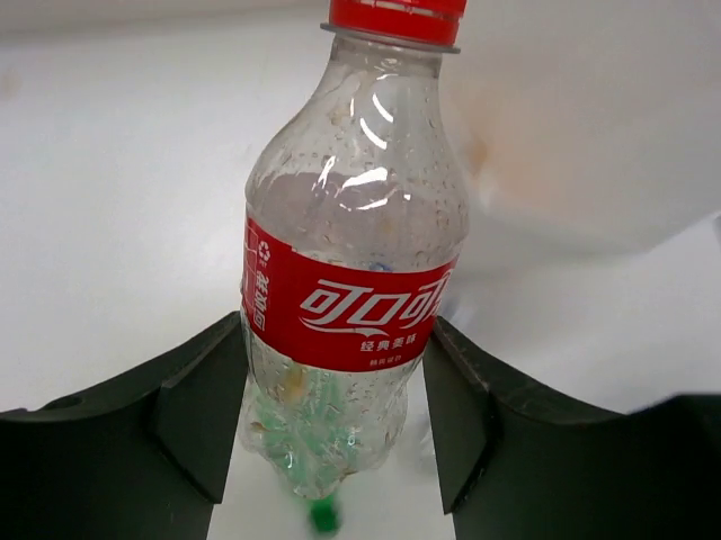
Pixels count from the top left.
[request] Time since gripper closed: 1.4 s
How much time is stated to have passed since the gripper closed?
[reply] The stated time since the gripper closed is 1.4 s.
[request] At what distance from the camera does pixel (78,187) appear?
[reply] 45.8 centimetres.
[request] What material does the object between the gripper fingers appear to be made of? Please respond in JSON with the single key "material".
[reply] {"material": "plastic"}
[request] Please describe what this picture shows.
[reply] The picture shows a clear bottle with a red cap and a red label bearing white Chinese characters, positioned between two black gripper fingers above a blurred white surface with a green object in the background.
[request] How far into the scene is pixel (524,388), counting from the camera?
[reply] 8.4 centimetres.
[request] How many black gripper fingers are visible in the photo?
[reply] Two black gripper fingers are visible.
